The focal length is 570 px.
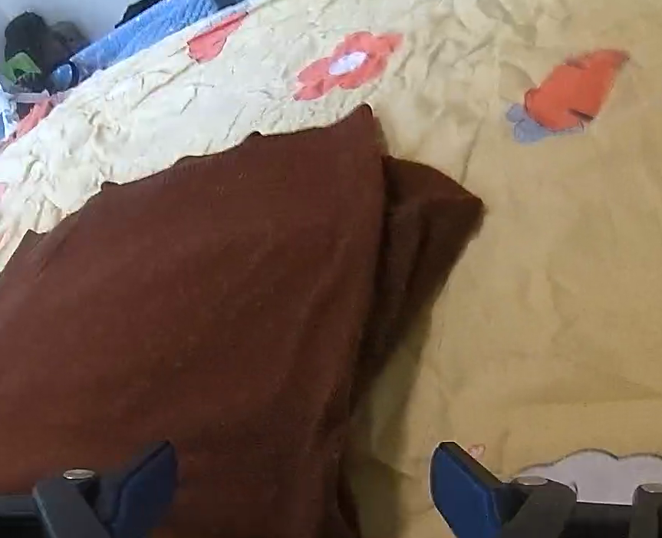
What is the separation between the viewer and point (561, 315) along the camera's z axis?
0.608ft

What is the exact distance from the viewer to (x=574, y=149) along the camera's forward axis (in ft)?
0.778

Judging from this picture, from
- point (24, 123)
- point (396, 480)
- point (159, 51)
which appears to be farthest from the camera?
point (24, 123)

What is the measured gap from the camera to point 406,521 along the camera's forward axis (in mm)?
161

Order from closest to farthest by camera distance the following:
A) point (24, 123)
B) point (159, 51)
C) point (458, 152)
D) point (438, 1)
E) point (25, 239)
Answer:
point (458, 152), point (438, 1), point (25, 239), point (159, 51), point (24, 123)

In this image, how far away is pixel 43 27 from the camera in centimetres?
262.5

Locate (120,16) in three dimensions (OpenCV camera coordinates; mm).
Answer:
(-1065, -1330, 2623)

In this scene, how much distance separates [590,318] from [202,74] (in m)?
0.510

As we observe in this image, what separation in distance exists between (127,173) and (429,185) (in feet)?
1.034

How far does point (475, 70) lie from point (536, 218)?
0.142 meters

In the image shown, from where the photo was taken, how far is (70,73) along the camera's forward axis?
1133mm

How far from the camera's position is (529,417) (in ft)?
0.543

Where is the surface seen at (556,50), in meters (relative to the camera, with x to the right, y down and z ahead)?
(0.132, -0.130, 0.300)

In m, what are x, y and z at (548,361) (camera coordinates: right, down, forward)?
(0.071, 0.029, 0.175)

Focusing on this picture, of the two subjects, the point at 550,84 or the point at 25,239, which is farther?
the point at 25,239

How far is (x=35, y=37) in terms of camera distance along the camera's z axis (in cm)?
258.1

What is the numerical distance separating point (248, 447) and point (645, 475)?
0.135 m

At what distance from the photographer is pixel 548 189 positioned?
0.228 m

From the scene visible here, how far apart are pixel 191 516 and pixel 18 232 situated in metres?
0.451

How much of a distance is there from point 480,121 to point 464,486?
22.0 cm

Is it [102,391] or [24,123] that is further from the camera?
[24,123]

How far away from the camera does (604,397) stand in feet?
0.516

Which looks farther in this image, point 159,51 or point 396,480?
point 159,51
